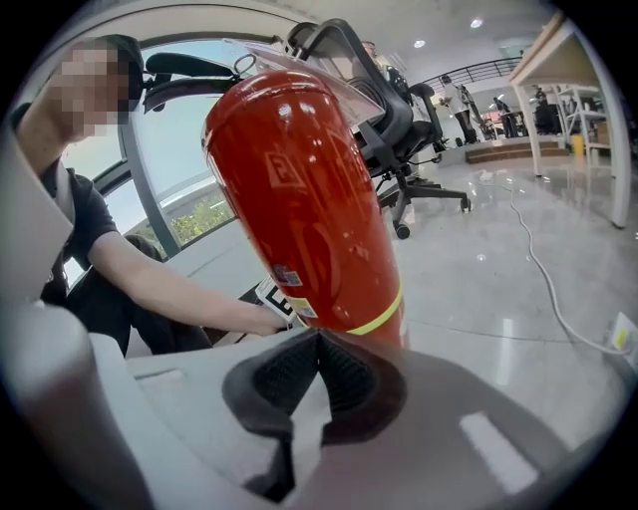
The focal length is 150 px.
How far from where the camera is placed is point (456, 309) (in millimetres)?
254

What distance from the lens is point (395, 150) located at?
499 mm

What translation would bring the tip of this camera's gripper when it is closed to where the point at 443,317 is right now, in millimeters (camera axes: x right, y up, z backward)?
(273, -80, -151)

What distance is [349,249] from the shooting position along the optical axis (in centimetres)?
9.8

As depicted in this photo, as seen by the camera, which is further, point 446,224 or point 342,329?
point 446,224

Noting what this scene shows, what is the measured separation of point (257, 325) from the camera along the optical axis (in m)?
0.237

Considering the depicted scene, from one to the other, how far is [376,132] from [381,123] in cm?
7.3

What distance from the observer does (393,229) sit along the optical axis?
75.2cm

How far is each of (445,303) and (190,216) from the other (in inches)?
49.47

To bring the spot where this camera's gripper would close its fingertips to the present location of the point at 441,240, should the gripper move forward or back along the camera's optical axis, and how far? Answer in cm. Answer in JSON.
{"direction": "forward", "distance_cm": 37.0}

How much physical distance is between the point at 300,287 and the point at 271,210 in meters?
0.057

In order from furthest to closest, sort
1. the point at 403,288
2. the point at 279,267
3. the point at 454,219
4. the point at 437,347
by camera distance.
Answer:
the point at 454,219 → the point at 403,288 → the point at 437,347 → the point at 279,267

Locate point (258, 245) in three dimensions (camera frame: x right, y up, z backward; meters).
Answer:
(-0.044, 0.007, -0.104)

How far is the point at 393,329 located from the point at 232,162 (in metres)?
0.193

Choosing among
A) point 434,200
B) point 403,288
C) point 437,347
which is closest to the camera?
point 437,347

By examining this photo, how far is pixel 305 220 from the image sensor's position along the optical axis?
0.089 meters

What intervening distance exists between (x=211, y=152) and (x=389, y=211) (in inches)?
45.69

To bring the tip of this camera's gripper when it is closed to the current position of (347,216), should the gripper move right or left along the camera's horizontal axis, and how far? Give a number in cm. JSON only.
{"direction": "right", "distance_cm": 2.4}

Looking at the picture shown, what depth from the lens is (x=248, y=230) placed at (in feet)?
0.333

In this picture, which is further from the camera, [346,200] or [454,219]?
[454,219]

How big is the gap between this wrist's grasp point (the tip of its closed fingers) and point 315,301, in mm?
19

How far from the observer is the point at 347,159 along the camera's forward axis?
0.086 m

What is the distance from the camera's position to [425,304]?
31.1cm

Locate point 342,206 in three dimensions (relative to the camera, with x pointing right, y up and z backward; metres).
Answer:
(0.014, 0.030, -0.090)

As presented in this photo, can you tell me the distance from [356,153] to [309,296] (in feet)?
0.355

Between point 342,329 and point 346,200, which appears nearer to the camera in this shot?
point 346,200

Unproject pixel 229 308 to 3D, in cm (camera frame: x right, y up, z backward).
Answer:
(-15.3, -9.0, -22.8)
